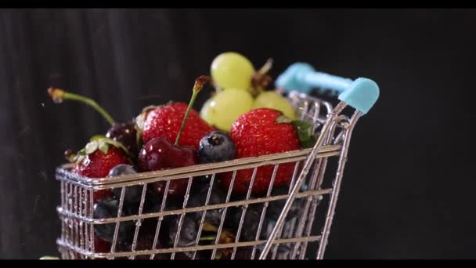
Q: I want to know how far the metal wire basket at (254, 214) is from the green grape at (226, 107).
[A] 5.5 centimeters
[B] 8.5 centimeters
A: [B]
Q: I want to know how far the cherry at (171, 153) is from the spot at (172, 65).
[A] 11.1 centimeters
[B] 3.3 centimeters
[C] 6.1 centimeters
[D] 20.4 centimeters
A: [D]
Q: I want to know how far the metal rod at (301, 179) is from the strawberry at (264, 143).
[A] 4.1 centimeters
[B] 2.8 centimeters
[C] 5.9 centimeters
A: [B]
Q: I want to know how far the spot at (113, 211) is from the spot at (146, 79).
[A] 17.8 centimeters
[B] 10.8 centimeters
[C] 29.4 centimeters
A: [A]
Q: If you measured from the camera, would the green grape at (226, 107) or the metal rod at (301, 179) be closer?
[A] the green grape
[B] the metal rod
A: [B]
Q: Between the cherry at (171, 153) and the spot at (234, 81), how much farther out is the latter?
[A] 17.5 centimeters
[B] 11.6 centimeters
A: [B]
Q: Given the strawberry at (264, 143) and the spot at (146, 79), return the one farther from the camera.
[A] the strawberry at (264, 143)
[B] the spot at (146, 79)
A: [B]
Q: Report the depth value at the spot at (113, 211).
[A] 34.2 centimeters
[B] 53.9 centimeters
[C] 85.1 centimeters
A: [A]
